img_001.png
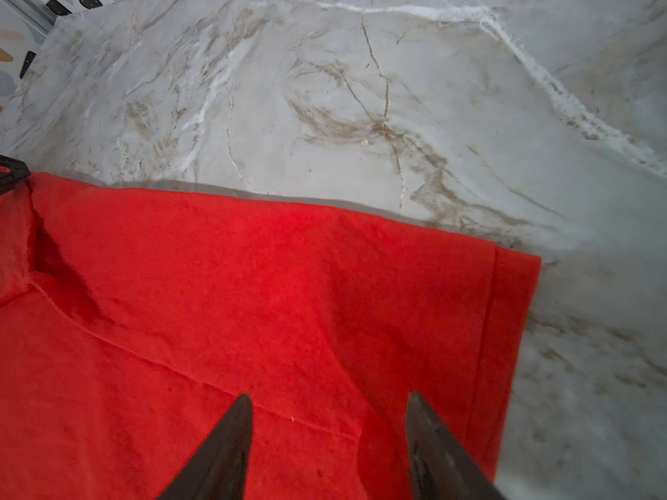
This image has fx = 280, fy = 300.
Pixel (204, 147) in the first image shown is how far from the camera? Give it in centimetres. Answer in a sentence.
From the lens, pixel (204, 147) in the first image shown is about 24.4 centimeters away.

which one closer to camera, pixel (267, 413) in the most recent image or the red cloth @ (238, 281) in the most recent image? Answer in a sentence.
For pixel (267, 413) in the most recent image versus the red cloth @ (238, 281) in the most recent image, closer to the camera is pixel (267, 413) in the most recent image.

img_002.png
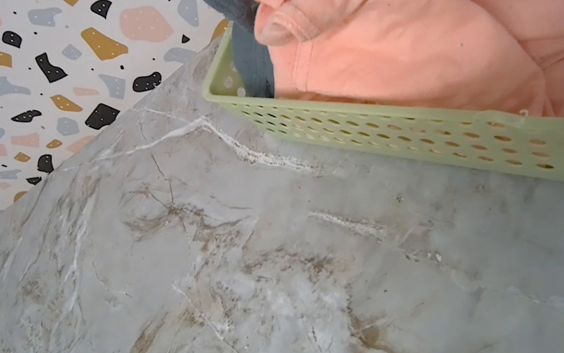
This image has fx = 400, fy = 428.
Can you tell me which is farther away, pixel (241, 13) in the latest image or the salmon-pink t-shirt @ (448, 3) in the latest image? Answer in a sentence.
Looking at pixel (241, 13) in the latest image and the salmon-pink t-shirt @ (448, 3) in the latest image, the one further back is pixel (241, 13) in the latest image.

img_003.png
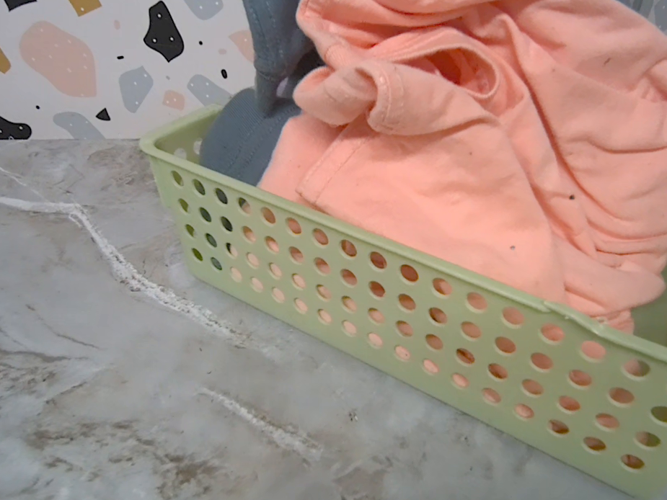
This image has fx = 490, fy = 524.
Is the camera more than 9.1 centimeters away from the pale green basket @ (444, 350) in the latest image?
yes

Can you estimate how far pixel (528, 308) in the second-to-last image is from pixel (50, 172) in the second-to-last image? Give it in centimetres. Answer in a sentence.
The distance of pixel (50, 172) in the second-to-last image from pixel (528, 308) in the second-to-last image is about 72.3 centimeters.

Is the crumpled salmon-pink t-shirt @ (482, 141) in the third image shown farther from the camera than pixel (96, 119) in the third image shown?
no

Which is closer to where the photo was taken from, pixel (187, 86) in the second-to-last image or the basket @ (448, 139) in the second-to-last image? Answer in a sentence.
Depth-wise, of pixel (187, 86) in the second-to-last image and the basket @ (448, 139) in the second-to-last image, the nearer is the basket @ (448, 139) in the second-to-last image.

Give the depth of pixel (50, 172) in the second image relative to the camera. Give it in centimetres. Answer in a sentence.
Along the camera's viewing axis, pixel (50, 172) in the second image is 69.8 centimeters out.

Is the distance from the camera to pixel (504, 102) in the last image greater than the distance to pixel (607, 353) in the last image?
yes

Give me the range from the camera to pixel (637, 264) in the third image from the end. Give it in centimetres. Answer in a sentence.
Pixel (637, 264) in the third image from the end is at a depth of 12.3 centimeters.

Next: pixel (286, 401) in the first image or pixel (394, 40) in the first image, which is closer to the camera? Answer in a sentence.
From the camera's viewpoint, the closer of pixel (286, 401) in the first image and pixel (394, 40) in the first image is pixel (286, 401) in the first image.

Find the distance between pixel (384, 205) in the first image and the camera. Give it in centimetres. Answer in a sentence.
Pixel (384, 205) in the first image has a depth from the camera of 17.1 centimeters.

